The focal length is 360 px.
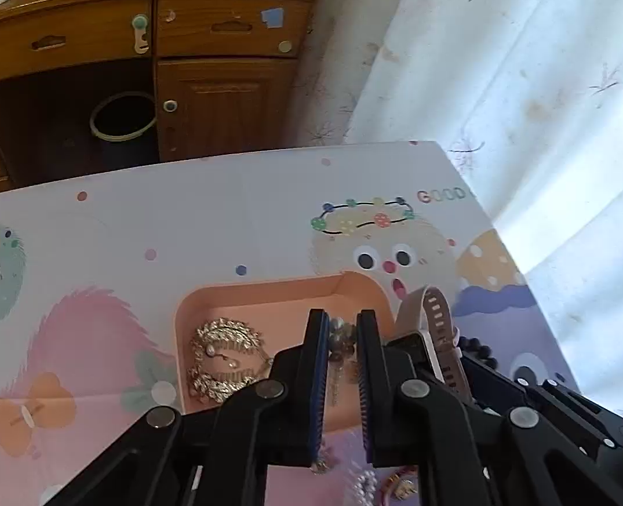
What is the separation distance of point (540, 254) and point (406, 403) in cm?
41.0

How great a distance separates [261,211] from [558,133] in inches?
13.83

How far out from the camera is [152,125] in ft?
3.102

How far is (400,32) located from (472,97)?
0.454ft

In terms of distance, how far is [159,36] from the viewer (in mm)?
602

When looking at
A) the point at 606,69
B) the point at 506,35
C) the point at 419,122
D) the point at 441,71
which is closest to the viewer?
the point at 606,69

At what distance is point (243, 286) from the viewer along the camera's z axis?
0.285 meters

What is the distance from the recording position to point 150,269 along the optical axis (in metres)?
0.316

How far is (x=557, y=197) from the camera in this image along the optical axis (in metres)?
0.349

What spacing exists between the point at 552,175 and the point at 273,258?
0.338 m

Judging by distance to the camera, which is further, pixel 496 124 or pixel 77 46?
pixel 77 46

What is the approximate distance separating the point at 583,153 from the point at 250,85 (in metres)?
0.726

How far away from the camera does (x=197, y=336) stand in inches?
11.23

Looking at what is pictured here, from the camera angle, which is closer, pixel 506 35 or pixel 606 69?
pixel 606 69

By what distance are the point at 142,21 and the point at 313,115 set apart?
0.443 metres

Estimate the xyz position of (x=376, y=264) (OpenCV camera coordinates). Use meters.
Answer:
(0.069, 0.013, 0.376)

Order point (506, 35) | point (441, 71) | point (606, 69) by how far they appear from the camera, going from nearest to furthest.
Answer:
1. point (606, 69)
2. point (506, 35)
3. point (441, 71)

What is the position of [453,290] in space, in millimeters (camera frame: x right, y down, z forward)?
(159, 44, 379)

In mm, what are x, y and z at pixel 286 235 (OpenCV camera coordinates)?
(-26, -19, 370)

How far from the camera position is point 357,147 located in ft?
1.525

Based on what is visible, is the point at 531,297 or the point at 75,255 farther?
the point at 531,297

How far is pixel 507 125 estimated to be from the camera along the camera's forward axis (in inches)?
14.66

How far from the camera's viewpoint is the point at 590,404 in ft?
0.462
